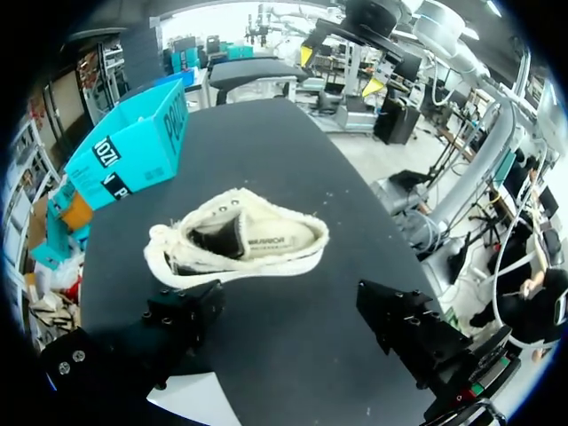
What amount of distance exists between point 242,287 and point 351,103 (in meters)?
2.034

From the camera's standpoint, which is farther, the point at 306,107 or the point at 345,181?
the point at 306,107

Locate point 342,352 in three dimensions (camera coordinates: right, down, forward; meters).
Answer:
(0.070, 0.180, 0.198)

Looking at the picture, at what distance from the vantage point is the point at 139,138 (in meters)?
0.248

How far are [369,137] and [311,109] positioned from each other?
804mm

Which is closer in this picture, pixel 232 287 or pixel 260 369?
pixel 260 369

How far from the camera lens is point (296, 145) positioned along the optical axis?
17.46 inches

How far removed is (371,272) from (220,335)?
24.2cm

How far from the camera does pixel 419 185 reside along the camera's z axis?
106.0 cm

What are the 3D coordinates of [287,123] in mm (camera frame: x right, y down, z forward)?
(-8, -286, 516)

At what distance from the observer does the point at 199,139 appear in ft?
1.470

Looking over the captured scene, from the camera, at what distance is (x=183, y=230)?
0.199 metres

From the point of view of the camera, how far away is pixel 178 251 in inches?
7.53

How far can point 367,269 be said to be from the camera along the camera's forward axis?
271mm

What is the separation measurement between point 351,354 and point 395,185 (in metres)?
1.082

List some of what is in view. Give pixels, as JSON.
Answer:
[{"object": "shoebox", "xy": [134, 146]}, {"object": "shoe", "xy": [235, 244]}]

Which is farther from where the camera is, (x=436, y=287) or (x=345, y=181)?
(x=436, y=287)

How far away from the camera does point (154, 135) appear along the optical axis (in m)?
0.261
